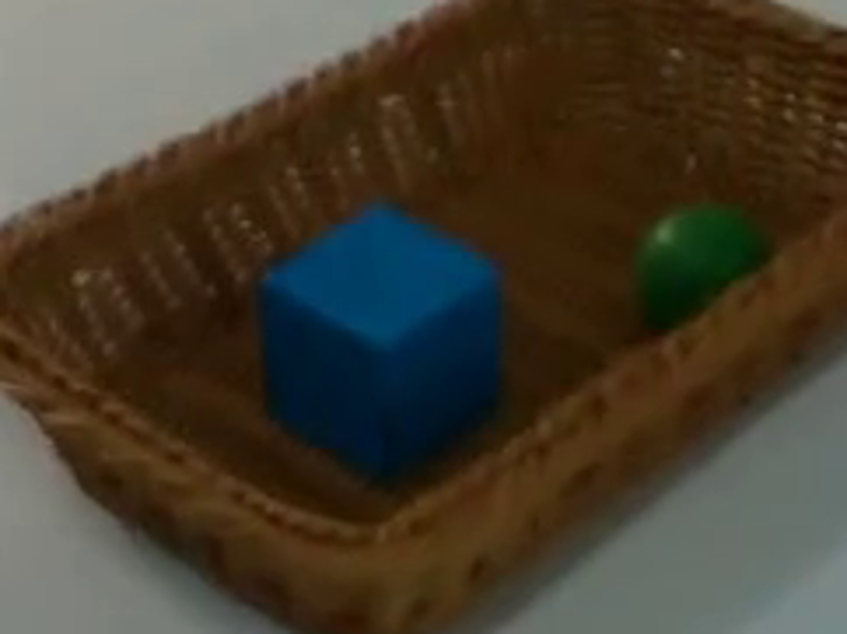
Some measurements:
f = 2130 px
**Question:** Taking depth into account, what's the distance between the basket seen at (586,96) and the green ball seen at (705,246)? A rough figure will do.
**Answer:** approximately 14 centimeters

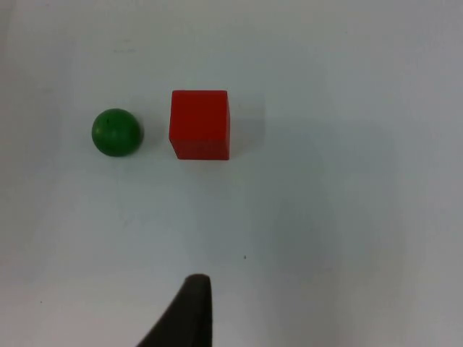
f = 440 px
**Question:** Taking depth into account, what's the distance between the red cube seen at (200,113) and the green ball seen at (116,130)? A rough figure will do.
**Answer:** approximately 8 centimeters

